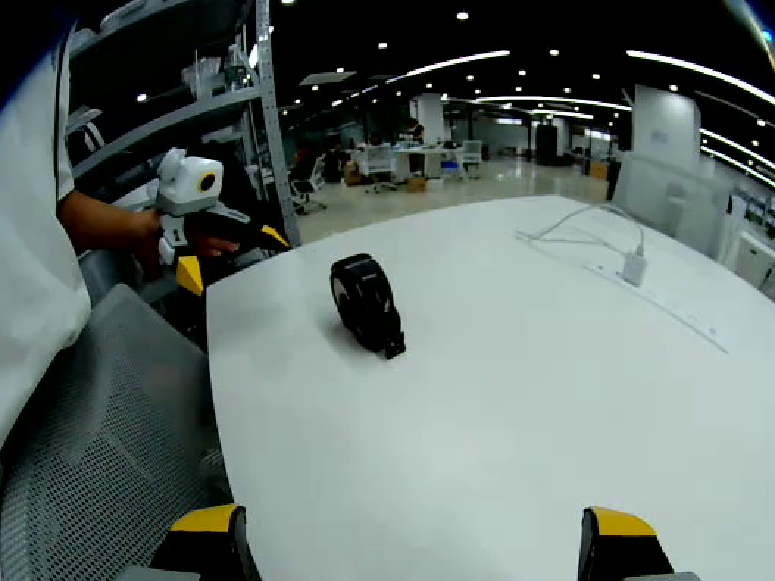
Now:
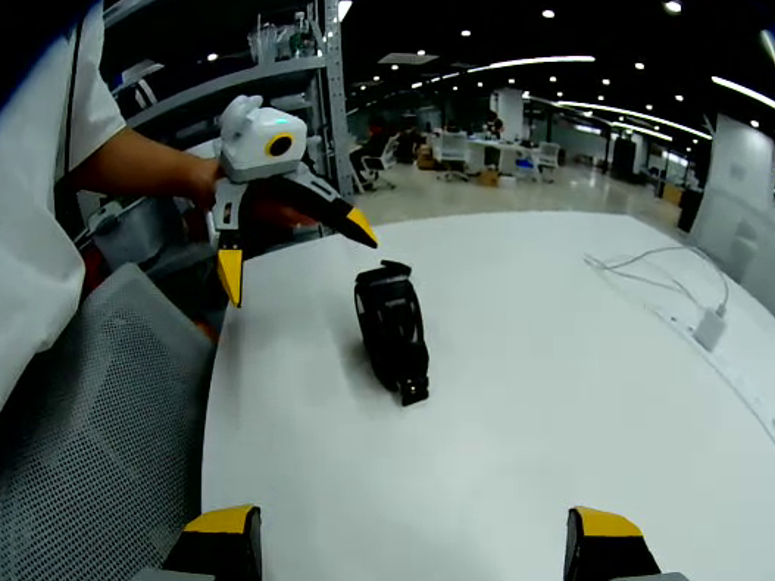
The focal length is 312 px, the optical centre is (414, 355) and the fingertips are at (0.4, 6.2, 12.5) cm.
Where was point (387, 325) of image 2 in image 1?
[366, 297]
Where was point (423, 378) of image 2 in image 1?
[399, 335]
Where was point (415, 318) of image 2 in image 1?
[386, 289]
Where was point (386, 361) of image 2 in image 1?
[366, 326]
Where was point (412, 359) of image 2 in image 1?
[387, 323]
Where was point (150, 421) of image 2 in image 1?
[158, 423]
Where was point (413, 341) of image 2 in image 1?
[386, 310]
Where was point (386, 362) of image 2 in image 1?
[366, 328]
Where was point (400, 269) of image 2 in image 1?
[365, 256]
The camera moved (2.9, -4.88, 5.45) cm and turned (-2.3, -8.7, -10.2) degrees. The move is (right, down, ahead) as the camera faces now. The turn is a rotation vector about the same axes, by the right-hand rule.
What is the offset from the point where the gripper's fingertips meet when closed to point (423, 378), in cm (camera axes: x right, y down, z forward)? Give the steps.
Same point in image 1: (399, 335)
Lens distortion: small
Without the rotation = (399, 335) rotated by (2.3, 8.7, 10.2) degrees = (451, 324)
Shift in y = 324 - 378 = -54 px
Pixels from centre = 324 - 355 = -31 px
Depth = (focal length × move down - pixels from centre × move ahead) / shift = (312 × (-4.88) - (-31) × 5.45) / (-54) = (-1522.56 - (-168.95)) / (-54) = -1353.61 / (-54) = 25.1 cm
Right of the camera = (x - centre x) × depth / focal length = (423 - 414) × 25.1 / 312 = 0.7 cm
Down from the camera = (y - centre y) × depth / focal length = (378 - 355) × 25.1 / 312 = 1.9 cm
From the fingertips = (right, down, depth) - fingertips = (0.7, 1.9, 25.1) - (0.4, 6.2, 12.5) = (0.3, -4.3, 12.6) cm
If I closed now, would that point be between the fingertips? no
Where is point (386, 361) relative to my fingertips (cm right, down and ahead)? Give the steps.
Same point in image 1: (366, 326)
Lens distortion: small
Without the rotation = (366, 326) rotated by (2.3, 8.7, 10.2) degrees = (420, 310)
Shift in y = 310 - 361 = -51 px
Pixels from centre = 310 - 355 = -45 px
Depth = (focal length × move down - pixels from centre × move ahead) / shift = (312 × (-4.88) - (-45) × 5.45) / (-51) = (-1522.56 - (-245.25)) / (-51) = -1277.31 / (-51) = 25.0 cm
Right of the camera = (x - centre x) × depth / focal length = (386 - 414) × 25.0 / 312 = -2.2 cm
Down from the camera = (y - centre y) × depth / focal length = (361 - 355) × 25.0 / 312 = 0.5 cm
From the fingertips = (right, down, depth) - fingertips = (-2.2, 0.5, 25.0) - (0.4, 6.2, 12.5) = (-2.6, -5.7, 12.5) cm
If I closed now, would that point be between the fingertips? no
